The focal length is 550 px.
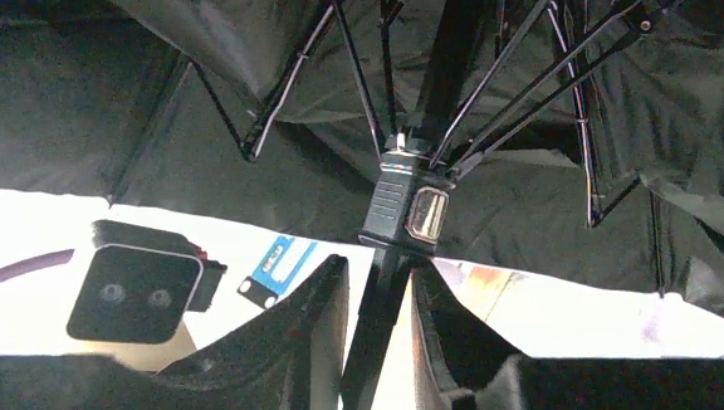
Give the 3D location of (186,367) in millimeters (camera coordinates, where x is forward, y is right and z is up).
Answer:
(76, -24, -22)

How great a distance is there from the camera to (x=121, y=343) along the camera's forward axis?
0.224m

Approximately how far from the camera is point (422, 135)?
14.2 cm

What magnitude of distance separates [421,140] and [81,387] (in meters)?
0.116

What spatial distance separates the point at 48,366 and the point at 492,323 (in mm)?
727

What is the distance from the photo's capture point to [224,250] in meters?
0.554

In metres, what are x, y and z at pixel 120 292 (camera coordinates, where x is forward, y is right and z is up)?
(0.216, -0.093, -0.034)

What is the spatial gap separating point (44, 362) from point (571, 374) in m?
0.033

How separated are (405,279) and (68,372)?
0.108 m

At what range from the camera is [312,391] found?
91mm

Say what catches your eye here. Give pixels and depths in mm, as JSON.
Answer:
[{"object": "runner", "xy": [410, 195], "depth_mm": 139}]

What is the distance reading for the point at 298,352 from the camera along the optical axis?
84mm

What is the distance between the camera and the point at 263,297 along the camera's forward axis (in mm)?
564

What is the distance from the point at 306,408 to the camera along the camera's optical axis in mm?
86

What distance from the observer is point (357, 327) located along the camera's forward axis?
13.6cm
